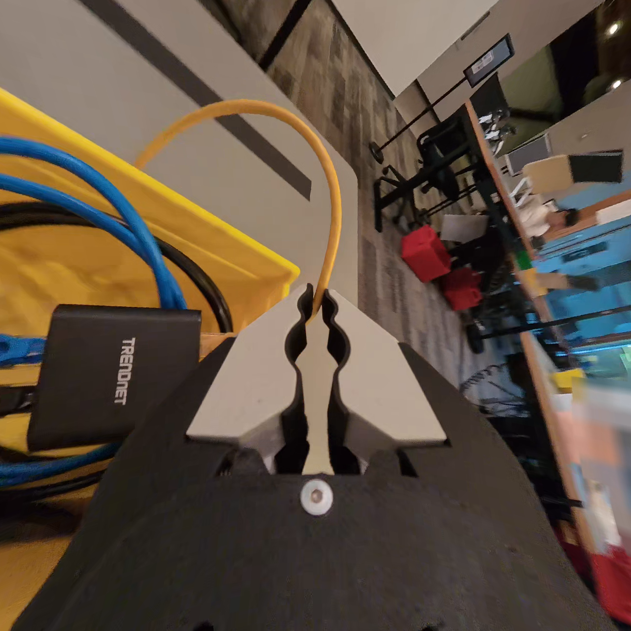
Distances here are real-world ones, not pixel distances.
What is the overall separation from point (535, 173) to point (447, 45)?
284.7 centimetres

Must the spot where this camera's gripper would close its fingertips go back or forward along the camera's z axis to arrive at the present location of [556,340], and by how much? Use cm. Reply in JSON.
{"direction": "forward", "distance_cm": 407.6}

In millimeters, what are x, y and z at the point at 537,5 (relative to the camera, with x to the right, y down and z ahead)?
(3251, -4543, 3883)

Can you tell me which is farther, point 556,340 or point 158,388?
point 556,340

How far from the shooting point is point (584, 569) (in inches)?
47.72

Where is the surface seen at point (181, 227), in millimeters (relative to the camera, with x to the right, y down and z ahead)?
(-81, -53, 160)

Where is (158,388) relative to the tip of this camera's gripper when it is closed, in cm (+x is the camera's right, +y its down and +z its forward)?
(-6.6, 4.5, -4.2)

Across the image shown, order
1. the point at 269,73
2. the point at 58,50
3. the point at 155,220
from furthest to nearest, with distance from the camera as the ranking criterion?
the point at 269,73 > the point at 58,50 > the point at 155,220

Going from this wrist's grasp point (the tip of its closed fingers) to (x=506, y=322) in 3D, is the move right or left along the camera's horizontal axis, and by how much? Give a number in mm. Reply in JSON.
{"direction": "right", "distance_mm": 2945}

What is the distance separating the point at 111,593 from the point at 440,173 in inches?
106.31

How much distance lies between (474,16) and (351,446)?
5.03 meters

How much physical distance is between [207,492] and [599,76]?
328.10 inches

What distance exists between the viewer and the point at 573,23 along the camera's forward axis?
4257 mm

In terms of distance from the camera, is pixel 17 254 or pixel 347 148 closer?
pixel 17 254

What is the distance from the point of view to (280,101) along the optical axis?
432 millimetres

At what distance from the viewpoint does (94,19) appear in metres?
0.25

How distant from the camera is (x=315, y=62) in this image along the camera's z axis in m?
2.39

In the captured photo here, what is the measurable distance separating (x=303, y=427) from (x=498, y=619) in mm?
241

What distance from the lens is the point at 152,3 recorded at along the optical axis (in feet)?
0.99

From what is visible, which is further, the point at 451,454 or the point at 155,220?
the point at 155,220

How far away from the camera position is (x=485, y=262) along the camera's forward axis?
2.83 m

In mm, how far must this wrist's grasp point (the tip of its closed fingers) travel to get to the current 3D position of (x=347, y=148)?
2620

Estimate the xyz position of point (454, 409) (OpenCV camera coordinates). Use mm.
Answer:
(37, 25, 71)

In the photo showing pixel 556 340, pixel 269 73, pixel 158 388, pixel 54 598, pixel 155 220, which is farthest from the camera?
pixel 556 340

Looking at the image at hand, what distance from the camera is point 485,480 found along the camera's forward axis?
5.6cm

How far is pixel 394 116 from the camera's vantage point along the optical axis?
12.520 ft

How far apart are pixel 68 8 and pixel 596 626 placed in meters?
0.45
